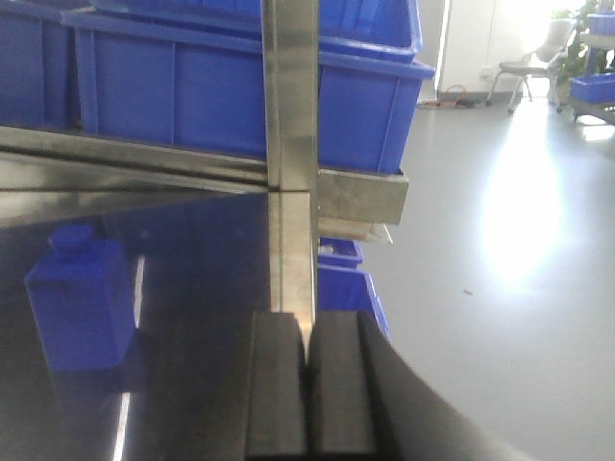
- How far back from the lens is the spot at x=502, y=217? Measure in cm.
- 230.3 centimeters
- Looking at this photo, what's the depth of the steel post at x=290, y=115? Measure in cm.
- 55.3 centimeters
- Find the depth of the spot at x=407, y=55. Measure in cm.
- 59.5 centimeters
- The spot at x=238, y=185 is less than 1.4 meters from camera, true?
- Yes
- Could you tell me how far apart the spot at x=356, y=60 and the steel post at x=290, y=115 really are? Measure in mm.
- 112 millimeters
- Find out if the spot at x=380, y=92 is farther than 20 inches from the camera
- Yes
